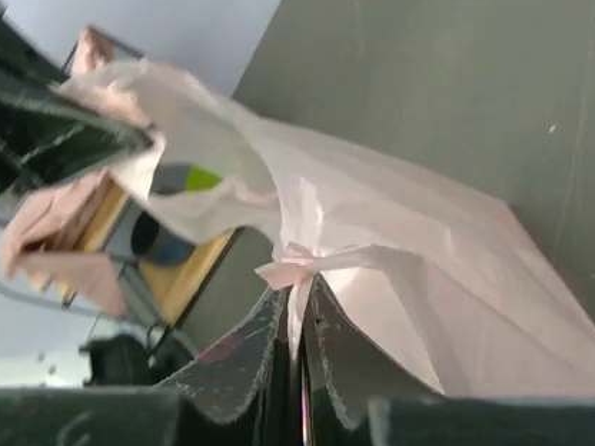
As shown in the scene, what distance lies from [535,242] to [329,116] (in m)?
0.32

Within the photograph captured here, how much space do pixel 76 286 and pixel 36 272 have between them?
0.168ft

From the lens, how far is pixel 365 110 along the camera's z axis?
2.142 feet

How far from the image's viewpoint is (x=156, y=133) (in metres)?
0.29

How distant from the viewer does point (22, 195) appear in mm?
322

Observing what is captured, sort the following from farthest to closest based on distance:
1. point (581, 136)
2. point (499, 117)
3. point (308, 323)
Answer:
point (499, 117) → point (581, 136) → point (308, 323)

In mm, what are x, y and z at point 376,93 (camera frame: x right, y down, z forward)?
(93, -151, 648)

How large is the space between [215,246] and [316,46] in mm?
305

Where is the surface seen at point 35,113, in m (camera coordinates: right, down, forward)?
(-0.137, -0.057, 0.293)

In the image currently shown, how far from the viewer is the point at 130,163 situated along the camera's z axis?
300mm

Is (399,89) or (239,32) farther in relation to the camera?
(239,32)

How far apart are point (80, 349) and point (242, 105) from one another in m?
0.42

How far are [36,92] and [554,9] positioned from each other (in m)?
0.46

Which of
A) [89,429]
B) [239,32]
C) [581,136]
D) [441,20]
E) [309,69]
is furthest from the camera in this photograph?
[239,32]

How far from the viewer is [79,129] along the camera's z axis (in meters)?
0.29

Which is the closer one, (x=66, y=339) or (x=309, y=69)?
(x=309, y=69)

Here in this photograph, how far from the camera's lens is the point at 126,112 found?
285 millimetres

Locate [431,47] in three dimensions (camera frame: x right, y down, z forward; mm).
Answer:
(148, -194, 610)

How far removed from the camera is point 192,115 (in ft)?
0.97

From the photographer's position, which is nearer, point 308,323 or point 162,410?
point 162,410

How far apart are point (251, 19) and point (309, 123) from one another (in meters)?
0.29

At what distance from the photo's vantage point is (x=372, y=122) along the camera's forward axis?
2.097 ft

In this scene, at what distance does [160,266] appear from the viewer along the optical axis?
0.79 meters
